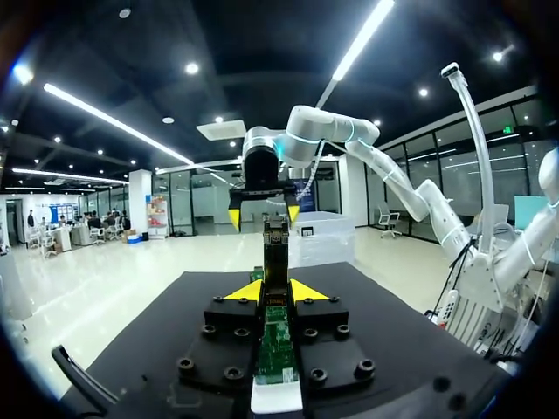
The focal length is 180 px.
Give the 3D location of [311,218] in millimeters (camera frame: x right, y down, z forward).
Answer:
(449, 93, 2732)

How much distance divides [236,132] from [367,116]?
2.757 metres

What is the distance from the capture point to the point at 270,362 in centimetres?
15.8

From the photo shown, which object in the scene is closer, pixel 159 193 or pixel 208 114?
pixel 208 114

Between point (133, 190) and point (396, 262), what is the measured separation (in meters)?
7.292

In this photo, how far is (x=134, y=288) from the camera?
1720 millimetres

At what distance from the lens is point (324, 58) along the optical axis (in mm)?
1680

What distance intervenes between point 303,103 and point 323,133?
114.50 inches

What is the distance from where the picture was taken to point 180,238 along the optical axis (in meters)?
4.987

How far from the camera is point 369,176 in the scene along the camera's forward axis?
209.22 inches

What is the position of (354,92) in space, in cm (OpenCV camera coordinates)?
(118.9, -196.8, 236.3)

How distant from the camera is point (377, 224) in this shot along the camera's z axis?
16.603 feet

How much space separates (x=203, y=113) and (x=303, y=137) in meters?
3.239

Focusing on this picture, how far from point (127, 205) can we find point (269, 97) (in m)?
5.823

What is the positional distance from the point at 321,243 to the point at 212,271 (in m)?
1.681

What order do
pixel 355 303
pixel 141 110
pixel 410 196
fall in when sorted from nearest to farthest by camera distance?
pixel 355 303
pixel 410 196
pixel 141 110

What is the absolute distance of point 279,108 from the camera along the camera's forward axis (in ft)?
9.805

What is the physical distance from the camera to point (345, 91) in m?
2.368

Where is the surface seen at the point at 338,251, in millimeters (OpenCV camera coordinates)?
(795, 549, 2439)

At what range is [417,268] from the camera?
82.08 inches

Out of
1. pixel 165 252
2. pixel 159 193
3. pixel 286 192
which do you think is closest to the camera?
pixel 286 192

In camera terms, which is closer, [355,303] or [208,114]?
[355,303]

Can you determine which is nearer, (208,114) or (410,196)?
(410,196)
